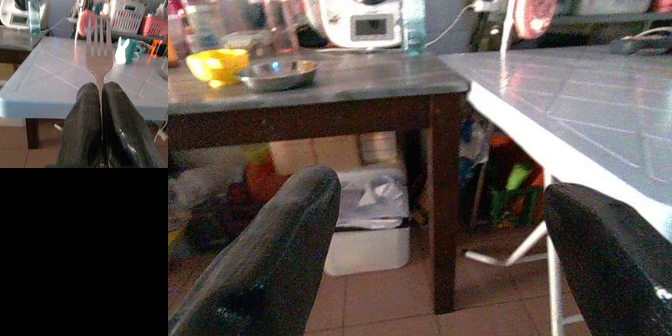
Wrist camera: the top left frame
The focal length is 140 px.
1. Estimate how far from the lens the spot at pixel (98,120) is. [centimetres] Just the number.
6.4
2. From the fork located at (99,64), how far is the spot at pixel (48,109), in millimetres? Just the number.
198
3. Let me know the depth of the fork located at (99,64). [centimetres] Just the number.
11.9
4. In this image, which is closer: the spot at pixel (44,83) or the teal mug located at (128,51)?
spot at pixel (44,83)
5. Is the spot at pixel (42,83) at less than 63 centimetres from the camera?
Yes
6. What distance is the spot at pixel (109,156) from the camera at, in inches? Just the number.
2.7
